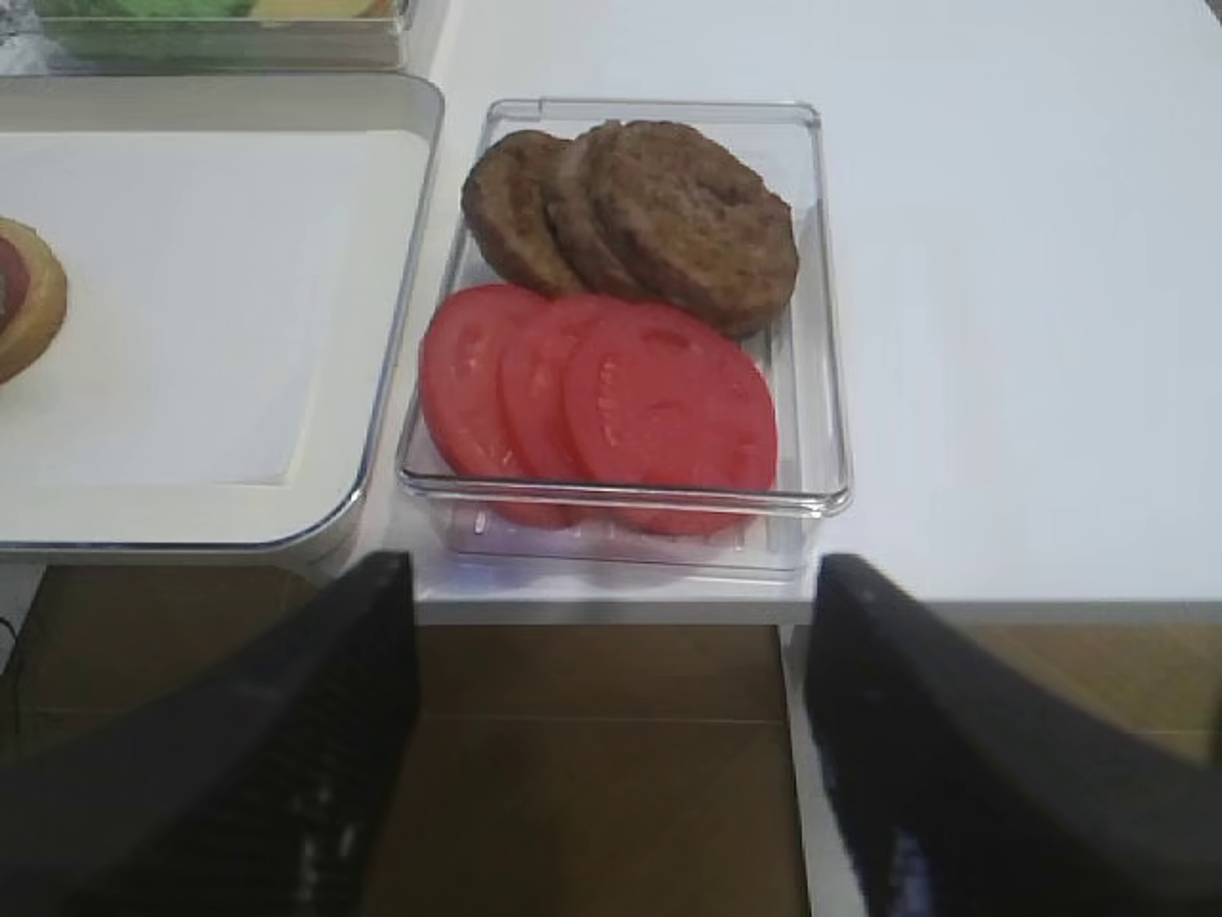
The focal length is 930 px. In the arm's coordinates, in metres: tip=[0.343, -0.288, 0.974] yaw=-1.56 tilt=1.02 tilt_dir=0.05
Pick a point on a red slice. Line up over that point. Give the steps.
Red slice: pixel (669, 405)
Going straight down, the gripper lands at: (645, 878)
Gap right in the picture ~ 0.012 m
Gap up in the picture ~ 0.139 m
Picture right, in the arm's axes = (cos(yaw), sin(yaw)) = (cos(-1.56), sin(-1.56)) = (0.011, -1.000)
Picture up, in the arm's axes = (-sin(yaw), cos(yaw)) = (1.000, 0.011)
Move = gap right * picture right + gap up * picture up = 0.012 * (0.011, -1.000) + 0.139 * (1.000, 0.011) = (0.139, -0.010) m
New position = tip + move = (0.343, -0.288) + (0.139, -0.010) = (0.482, -0.298) m
Distance to move = sqrt(0.139**2 + (-0.010)**2) = 0.139 m
Lined up already (within 0.02 m)? 0.139 >= 0.02, so no
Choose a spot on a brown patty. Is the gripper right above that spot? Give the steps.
Brown patty: pixel (503, 191)
Going straight down, the gripper lands at: (645, 878)
Gap right in the picture ~ -0.046 m
Gap up in the picture ~ 0.215 m
Picture right, in the arm's axes = (cos(yaw), sin(yaw)) = (cos(-1.56), sin(-1.56)) = (0.011, -1.000)
Picture up, in the arm's axes = (-sin(yaw), cos(yaw)) = (1.000, 0.011)
Move = gap right * picture right + gap up * picture up = -0.046 * (0.011, -1.000) + 0.215 * (1.000, 0.011) = (0.214, 0.048) m
New position = tip + move = (0.343, -0.288) + (0.214, 0.048) = (0.557, -0.240) m
Distance to move = sqrt(0.214**2 + 0.048**2) = 0.219 m
Lined up (within 0.02 m)? 0.219 >= 0.02, so no
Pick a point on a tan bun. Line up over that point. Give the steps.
Tan bun: pixel (35, 323)
Going straight down, the gripper lands at: (645, 878)
Gap right in the picture ~ -0.228 m
Gap up in the picture ~ 0.191 m
Picture right, in the arm's axes = (cos(yaw), sin(yaw)) = (cos(-1.56), sin(-1.56)) = (0.011, -1.000)
Picture up, in the arm's axes = (-sin(yaw), cos(yaw)) = (1.000, 0.011)
Move = gap right * picture right + gap up * picture up = -0.228 * (0.011, -1.000) + 0.191 * (1.000, 0.011) = (0.188, 0.230) m
New position = tip + move = (0.343, -0.288) + (0.188, 0.230) = (0.531, -0.058) m
Distance to move = sqrt(0.188**2 + 0.230**2) = 0.297 m
Lined up already (within 0.02 m)? 0.297 >= 0.02, so no
